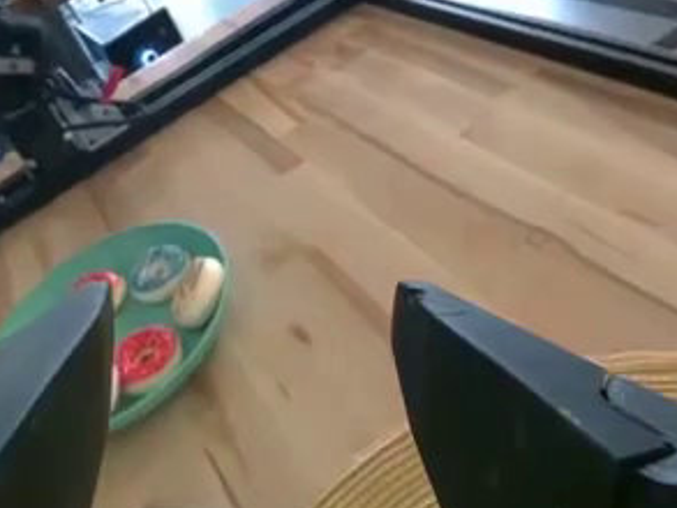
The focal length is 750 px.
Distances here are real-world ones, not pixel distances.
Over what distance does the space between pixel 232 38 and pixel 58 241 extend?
12.16 inches

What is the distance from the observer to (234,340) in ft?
1.587

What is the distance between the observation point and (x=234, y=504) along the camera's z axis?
0.393 metres

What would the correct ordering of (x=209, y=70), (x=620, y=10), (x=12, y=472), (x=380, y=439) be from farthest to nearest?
1. (x=620, y=10)
2. (x=209, y=70)
3. (x=380, y=439)
4. (x=12, y=472)

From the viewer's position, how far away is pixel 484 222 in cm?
48.4

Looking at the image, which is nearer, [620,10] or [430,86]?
[430,86]

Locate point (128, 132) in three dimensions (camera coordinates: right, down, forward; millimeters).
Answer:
(-214, -123, 738)

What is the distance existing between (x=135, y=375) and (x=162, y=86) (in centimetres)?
42.1

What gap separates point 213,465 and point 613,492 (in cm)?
37.1

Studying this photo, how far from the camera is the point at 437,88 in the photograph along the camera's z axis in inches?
24.30

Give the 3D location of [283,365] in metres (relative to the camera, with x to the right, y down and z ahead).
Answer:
(-0.035, 0.066, 0.454)

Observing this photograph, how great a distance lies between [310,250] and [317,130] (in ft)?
0.496

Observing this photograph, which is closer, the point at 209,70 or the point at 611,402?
the point at 611,402

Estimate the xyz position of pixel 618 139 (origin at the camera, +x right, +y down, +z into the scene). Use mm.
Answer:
(169, -72, 498)

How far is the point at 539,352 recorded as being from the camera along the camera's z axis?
0.288ft

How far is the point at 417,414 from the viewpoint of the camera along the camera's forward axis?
10.3cm

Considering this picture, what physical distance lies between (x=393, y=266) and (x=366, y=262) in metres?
0.020

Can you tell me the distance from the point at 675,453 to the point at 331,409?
357 mm

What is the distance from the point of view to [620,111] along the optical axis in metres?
0.516

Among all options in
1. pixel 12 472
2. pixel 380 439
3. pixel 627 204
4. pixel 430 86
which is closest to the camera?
pixel 12 472

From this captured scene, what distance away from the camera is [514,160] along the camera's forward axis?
1.699ft

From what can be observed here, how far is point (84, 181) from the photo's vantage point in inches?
28.72
